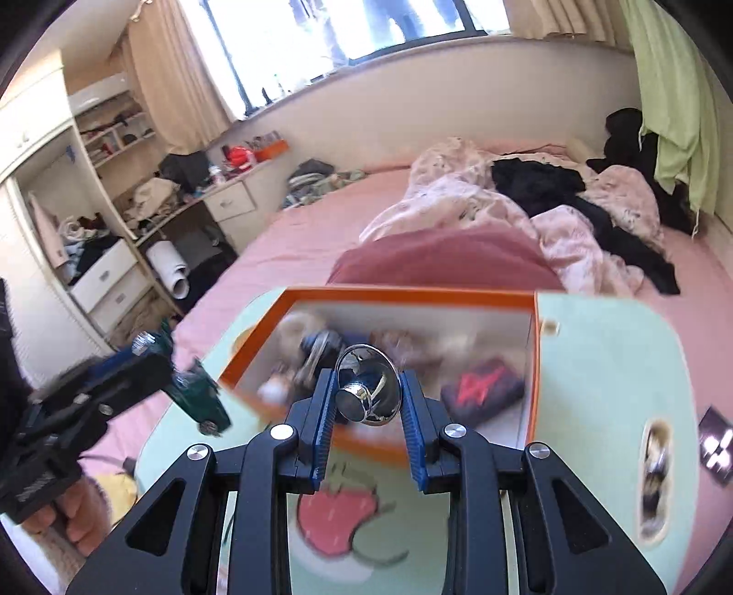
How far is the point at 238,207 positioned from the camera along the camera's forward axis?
1.244 metres

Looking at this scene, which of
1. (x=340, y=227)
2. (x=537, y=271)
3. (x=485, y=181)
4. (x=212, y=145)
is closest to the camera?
(x=537, y=271)

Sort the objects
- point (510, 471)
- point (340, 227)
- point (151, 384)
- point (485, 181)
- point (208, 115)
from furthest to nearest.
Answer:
point (208, 115) → point (340, 227) → point (485, 181) → point (151, 384) → point (510, 471)

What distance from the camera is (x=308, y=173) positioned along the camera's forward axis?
4.280ft

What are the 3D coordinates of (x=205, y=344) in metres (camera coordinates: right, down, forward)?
(-0.459, 0.098, 0.721)

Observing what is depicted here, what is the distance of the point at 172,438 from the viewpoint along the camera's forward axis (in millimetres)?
269

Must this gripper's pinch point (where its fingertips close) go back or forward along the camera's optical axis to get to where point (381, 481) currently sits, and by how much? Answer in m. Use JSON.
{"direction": "forward", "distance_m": 0.051}

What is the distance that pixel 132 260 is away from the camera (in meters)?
1.263

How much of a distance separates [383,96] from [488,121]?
0.471 m

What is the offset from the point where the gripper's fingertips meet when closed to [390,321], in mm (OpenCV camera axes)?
(20, -27, 106)

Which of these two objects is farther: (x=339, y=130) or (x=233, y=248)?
(x=233, y=248)

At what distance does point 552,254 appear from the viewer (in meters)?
0.439

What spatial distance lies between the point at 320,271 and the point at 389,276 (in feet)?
1.596

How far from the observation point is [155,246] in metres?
1.369

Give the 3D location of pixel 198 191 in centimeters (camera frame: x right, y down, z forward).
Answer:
(-99.7, -70.8, 138.0)

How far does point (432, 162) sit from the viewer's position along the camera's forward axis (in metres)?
0.890

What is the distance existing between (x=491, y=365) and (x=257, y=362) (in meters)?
0.196

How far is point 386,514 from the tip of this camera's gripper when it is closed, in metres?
0.111

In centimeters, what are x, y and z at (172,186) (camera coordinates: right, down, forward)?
(-123.7, -79.4, 139.1)

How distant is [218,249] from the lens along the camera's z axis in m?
1.461

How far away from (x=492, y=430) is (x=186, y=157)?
1.994 m

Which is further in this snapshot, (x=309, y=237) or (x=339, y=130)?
(x=339, y=130)

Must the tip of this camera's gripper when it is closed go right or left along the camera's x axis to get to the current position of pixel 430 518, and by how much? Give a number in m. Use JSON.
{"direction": "right", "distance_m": 0.043}

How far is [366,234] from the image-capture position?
0.547 m

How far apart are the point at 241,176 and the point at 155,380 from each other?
1.313 m

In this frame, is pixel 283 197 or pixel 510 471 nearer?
pixel 510 471

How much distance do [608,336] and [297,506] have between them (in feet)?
1.000
